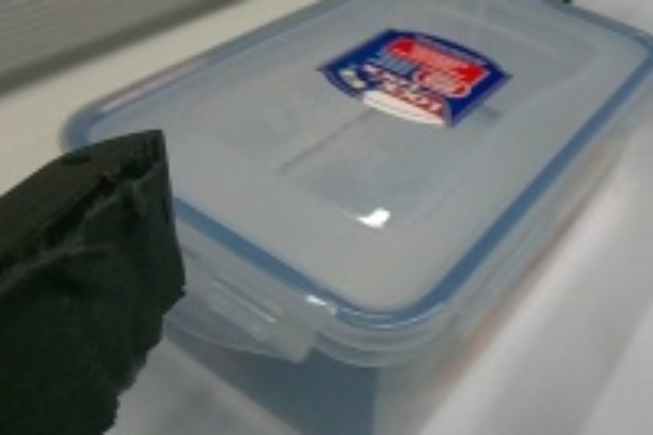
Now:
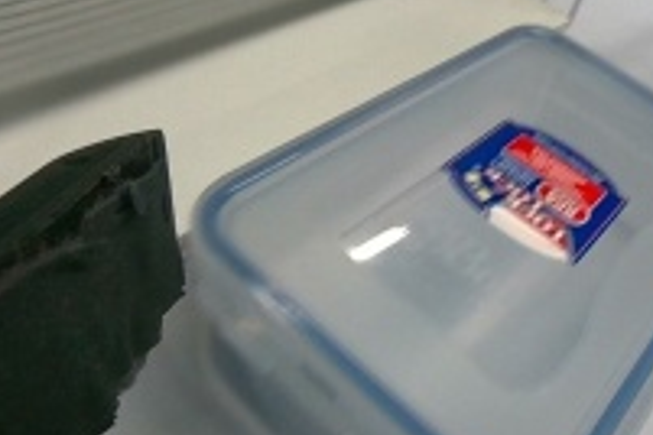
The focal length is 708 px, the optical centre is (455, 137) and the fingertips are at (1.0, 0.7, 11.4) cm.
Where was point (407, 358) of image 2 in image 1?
[269, 213]
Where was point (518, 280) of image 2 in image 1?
[390, 144]
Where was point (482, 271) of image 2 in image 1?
[352, 140]
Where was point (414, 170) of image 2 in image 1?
[289, 73]
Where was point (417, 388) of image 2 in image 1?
[275, 235]
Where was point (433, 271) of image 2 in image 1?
[302, 144]
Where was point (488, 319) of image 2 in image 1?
[358, 175]
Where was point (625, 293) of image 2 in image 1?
[505, 146]
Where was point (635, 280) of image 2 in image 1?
[517, 135]
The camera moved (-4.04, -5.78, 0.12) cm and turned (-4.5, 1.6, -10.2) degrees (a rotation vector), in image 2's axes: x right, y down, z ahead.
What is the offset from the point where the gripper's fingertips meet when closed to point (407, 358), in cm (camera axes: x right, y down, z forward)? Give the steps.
Same point in image 1: (269, 213)
Lens distortion: small
Corrected for the turn = (269, 213) rotated by (4.5, -1.6, 10.2) degrees = (243, 122)
Parallax in y = 122 − 358 = -236 px
Pixels from centre = 122 − 137 = -15 px
Depth = (focal length × move down − pixels from centre × move ahead) / parallax = (708 × (-5.78) − (-15) × 0.12) / (-236) = (-4092.24 − (-1.8)) / (-236) = -4090.44 / (-236) = 17.3 cm
Right of the camera = (x − centre x) × depth / focal length = (407 − 455) × 17.3 / 708 = -1.2 cm
Down from the camera = (y − centre y) × depth / focal length = (358 − 137) × 17.3 / 708 = 5.4 cm
Offset = (right, down, depth) − fingertips = (-1.2, 5.4, 17.3) − (1.0, 0.7, 11.4) = (-2.2, 4.7, 5.9) cm
Would closing now pinch that exact spot? no
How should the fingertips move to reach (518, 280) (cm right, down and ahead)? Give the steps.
Same point in image 1: (390, 144)
Lens distortion: small
Corrected for the turn = (390, 144) rotated by (4.5, -1.6, 10.2) degrees = (375, 75)
Parallax in y = 75 − 280 = -205 px
Pixels from centre = 75 − 137 = -62 px
Depth = (focal length × move down − pixels from centre × move ahead) / parallax = (708 × (-5.78) − (-62) × 0.12) / (-205) = (-4092.24 − (-7.44)) / (-205) = -4084.8 / (-205) = 19.9 cm
Right of the camera = (x − centre x) × depth / focal length = (518 − 455) × 19.9 / 708 = 1.8 cm
Down from the camera = (y − centre y) × depth / focal length = (280 − 137) × 19.9 / 708 = 4.0 cm
Offset = (right, down, depth) − fingertips = (1.8, 4.0, 19.9) − (1.0, 0.7, 11.4) = (0.8, 3.3, 8.5) cm
Would closing now pinch that exact spot? no
